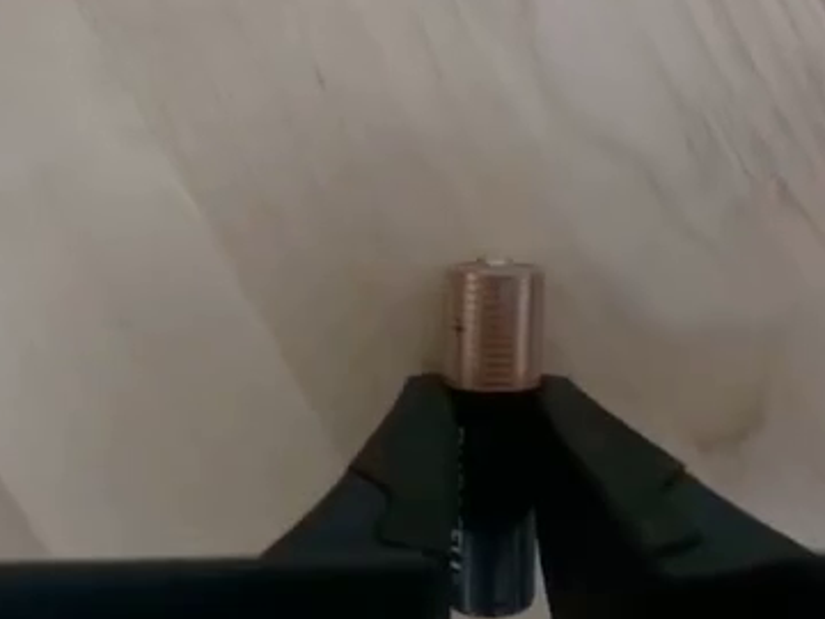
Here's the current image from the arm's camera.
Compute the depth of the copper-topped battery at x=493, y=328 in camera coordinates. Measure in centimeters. 9.4
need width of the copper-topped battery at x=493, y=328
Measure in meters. 0.012
